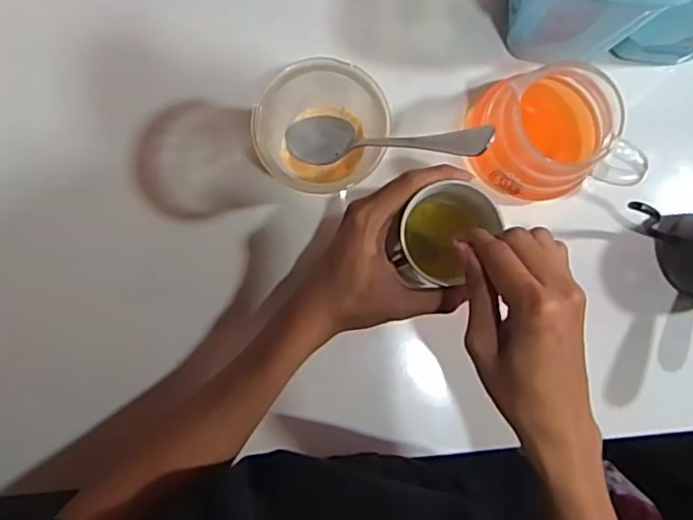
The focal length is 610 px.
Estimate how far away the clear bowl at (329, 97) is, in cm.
45.1
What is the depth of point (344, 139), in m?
0.394
